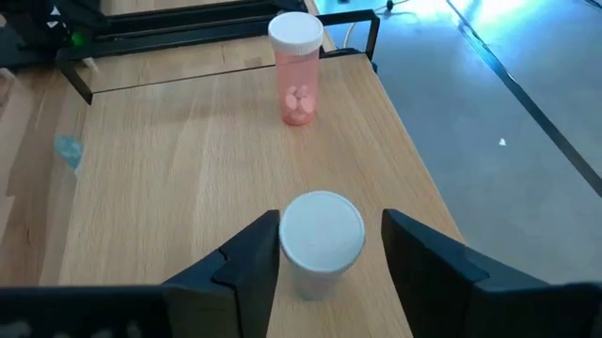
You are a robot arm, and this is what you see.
In the gripper's own frame, what is the left/right and up/down move toward the red bottle @ x=296, y=68? Answer in cm. No need to be exact.
=> left 2, up 5
Give the straight-line distance between the white-capped bottle @ x=322, y=240 and the tool tip. Answer in cm. No need to be exact.
=> 2
tcp to the red bottle @ x=296, y=68 along the approach axis, how far
Answer in cm. No need to be exact.
=> 7
